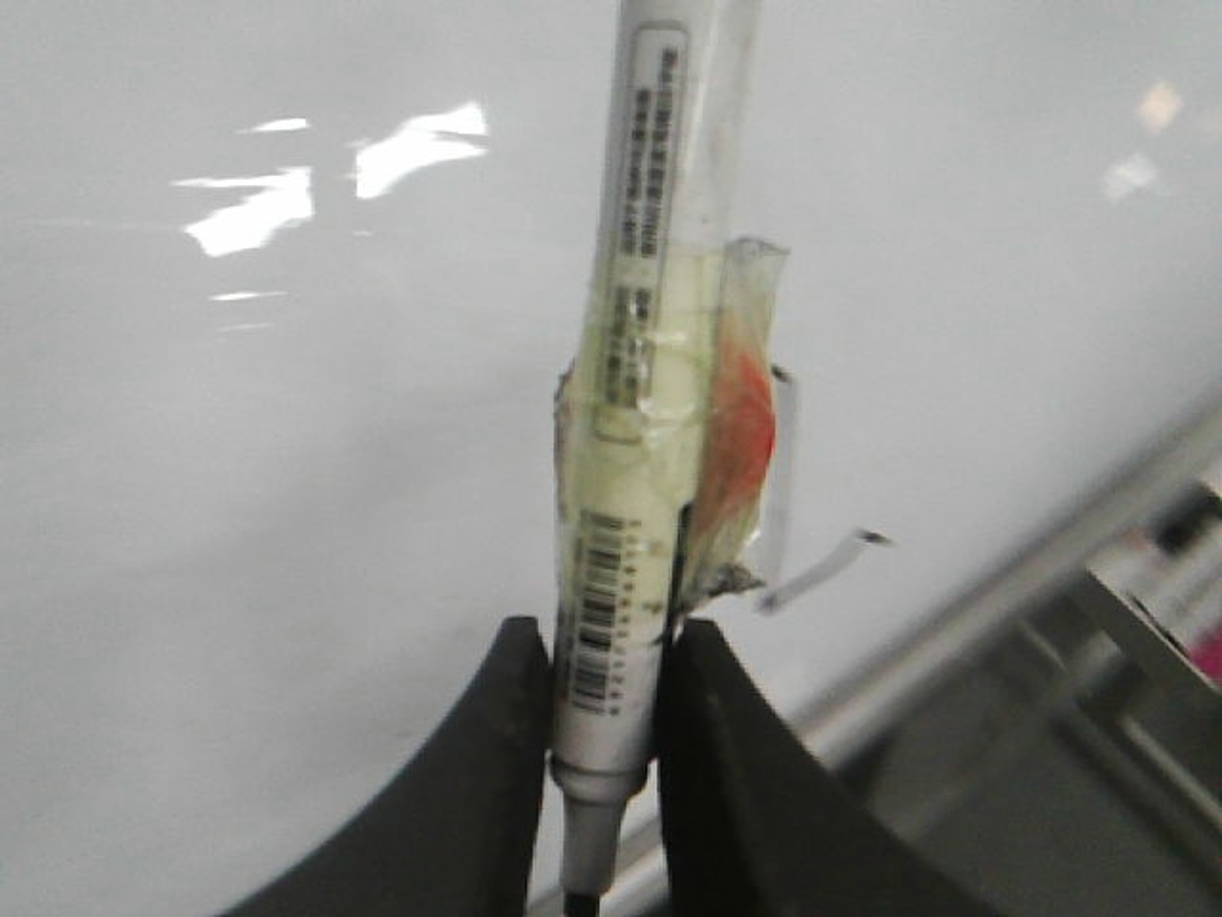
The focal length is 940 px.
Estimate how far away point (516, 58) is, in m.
0.198
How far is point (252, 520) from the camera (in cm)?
19.0
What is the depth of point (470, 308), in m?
0.203
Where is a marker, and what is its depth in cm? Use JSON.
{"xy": [634, 400], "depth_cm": 10.5}
